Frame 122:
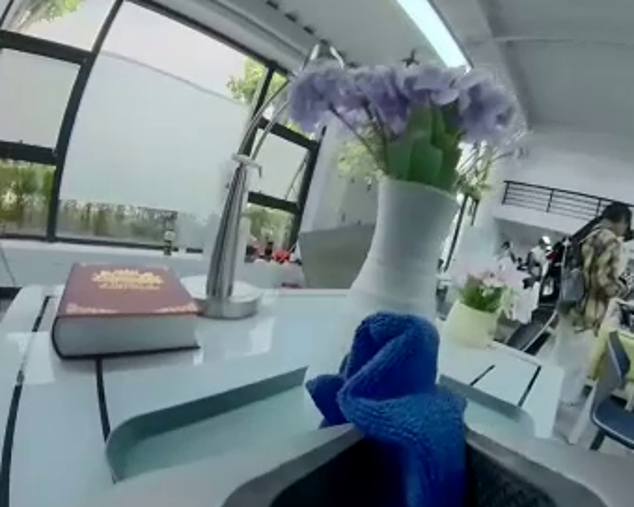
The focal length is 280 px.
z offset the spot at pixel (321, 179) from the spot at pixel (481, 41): 1.67 metres
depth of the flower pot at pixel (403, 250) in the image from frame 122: 0.17 metres
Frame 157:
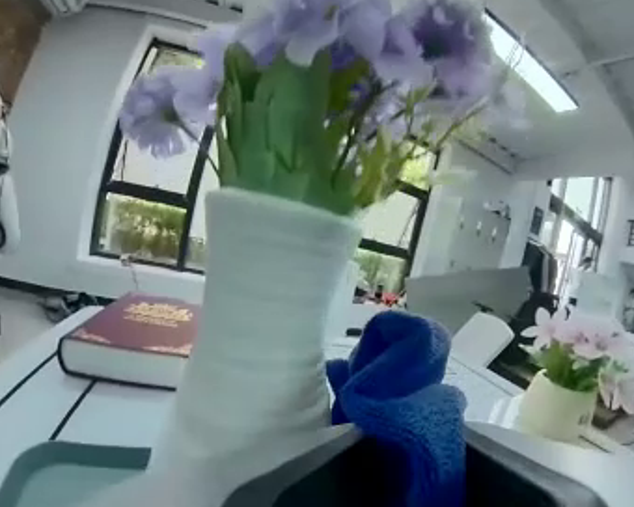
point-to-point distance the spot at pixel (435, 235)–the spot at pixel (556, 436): 3.13 metres
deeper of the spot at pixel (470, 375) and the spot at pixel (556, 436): the spot at pixel (470, 375)
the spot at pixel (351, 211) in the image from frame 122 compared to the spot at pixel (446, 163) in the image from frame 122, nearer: the spot at pixel (446, 163) in the image from frame 122
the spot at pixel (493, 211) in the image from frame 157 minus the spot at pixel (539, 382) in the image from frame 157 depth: 2.63 metres
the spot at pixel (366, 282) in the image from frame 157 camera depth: 3.26 metres
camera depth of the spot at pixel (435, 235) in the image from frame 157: 3.14 metres
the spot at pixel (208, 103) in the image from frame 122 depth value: 2.79 metres
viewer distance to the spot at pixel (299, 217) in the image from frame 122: 3.80 metres
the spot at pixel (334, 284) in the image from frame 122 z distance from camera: 2.79 metres
